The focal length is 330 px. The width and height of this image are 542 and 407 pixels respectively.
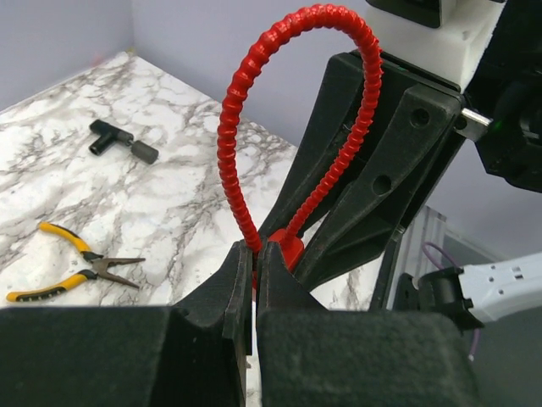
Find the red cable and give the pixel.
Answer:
[245, 74]

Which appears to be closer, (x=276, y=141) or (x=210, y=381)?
(x=210, y=381)

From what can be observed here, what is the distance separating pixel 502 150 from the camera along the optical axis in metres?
0.224

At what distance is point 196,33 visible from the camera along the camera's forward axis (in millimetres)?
700

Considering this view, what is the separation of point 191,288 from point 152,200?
0.168m

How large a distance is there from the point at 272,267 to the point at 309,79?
0.622 metres

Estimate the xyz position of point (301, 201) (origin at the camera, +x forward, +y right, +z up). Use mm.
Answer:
(173, 14, 3)

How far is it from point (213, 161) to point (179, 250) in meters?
0.205

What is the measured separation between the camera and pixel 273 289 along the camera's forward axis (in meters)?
0.089

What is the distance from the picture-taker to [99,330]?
0.106 feet

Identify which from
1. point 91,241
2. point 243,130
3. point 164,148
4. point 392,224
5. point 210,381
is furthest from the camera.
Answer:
point 243,130

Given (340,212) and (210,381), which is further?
(340,212)

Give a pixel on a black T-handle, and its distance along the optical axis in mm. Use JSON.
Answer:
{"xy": [110, 133], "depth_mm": 577}

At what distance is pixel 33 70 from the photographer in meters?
0.589

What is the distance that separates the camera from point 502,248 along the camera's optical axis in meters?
0.729

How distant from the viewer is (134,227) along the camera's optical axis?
513 millimetres

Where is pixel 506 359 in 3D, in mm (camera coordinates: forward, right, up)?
(576, 407, -265)

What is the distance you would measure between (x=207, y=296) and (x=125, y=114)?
65.9cm

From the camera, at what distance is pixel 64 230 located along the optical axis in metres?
0.463
